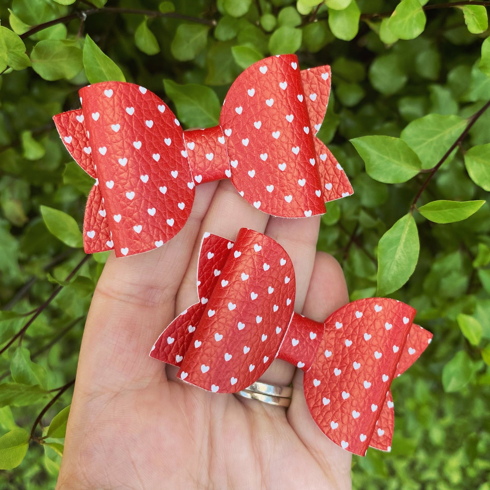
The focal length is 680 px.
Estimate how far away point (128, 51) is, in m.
0.251
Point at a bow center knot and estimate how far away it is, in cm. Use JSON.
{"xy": [207, 154], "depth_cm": 21.5}
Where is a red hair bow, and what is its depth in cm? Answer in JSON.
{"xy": [193, 158], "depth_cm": 21.5}
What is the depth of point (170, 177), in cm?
21.0
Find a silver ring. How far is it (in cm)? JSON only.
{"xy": [265, 398], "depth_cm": 23.6}
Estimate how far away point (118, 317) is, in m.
0.220
